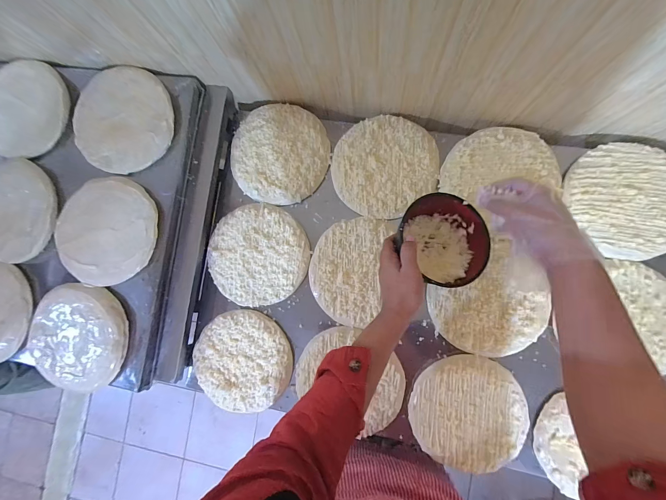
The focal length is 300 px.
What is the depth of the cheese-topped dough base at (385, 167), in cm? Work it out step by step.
Opposite edges: (330, 167), (439, 167)
True span ≈ 20.9 cm
Span in the image = 439 - 330 = 109 px
Distance from the camera = focal length · true span / span in the image = 300 · 20.9 / 109 = 57.5 cm
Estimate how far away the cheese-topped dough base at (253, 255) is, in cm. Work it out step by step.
Opposite edges: (258, 203), (258, 307)
True span ≈ 20.8 cm
Span in the image = 307 - 203 = 104 px
Distance from the camera = focal length · true span / span in the image = 300 · 20.8 / 104 = 60.0 cm
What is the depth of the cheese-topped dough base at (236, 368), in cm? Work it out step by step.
Opposite edges: (242, 309), (242, 413)
True span ≈ 20.5 cm
Span in the image = 413 - 309 = 104 px
Distance from the camera = focal length · true span / span in the image = 300 · 20.5 / 104 = 59.1 cm
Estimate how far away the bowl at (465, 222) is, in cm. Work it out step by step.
Opposite edges: (393, 239), (490, 239)
True span ≈ 15.3 cm
Span in the image = 490 - 393 = 97 px
Distance from the camera = focal length · true span / span in the image = 300 · 15.3 / 97 = 47.3 cm
